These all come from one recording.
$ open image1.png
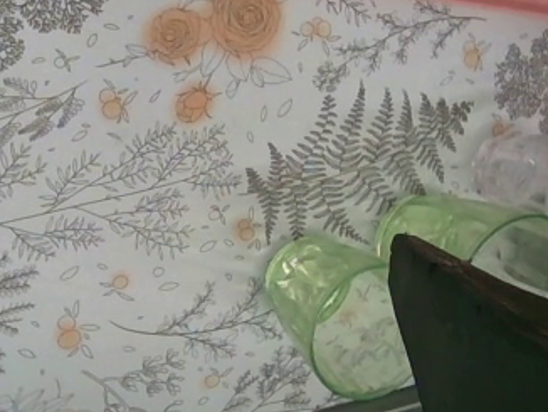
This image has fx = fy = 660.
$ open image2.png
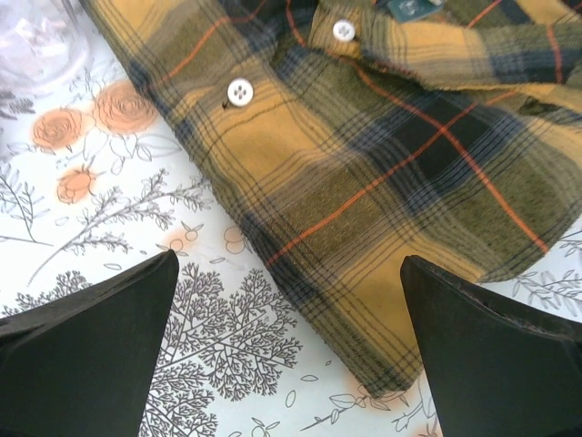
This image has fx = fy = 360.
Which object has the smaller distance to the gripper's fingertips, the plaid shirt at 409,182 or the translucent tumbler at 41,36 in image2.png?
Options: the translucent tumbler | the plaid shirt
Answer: the plaid shirt
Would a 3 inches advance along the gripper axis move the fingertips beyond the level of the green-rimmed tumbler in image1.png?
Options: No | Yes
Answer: No
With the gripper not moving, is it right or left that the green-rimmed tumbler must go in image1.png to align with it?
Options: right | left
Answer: left
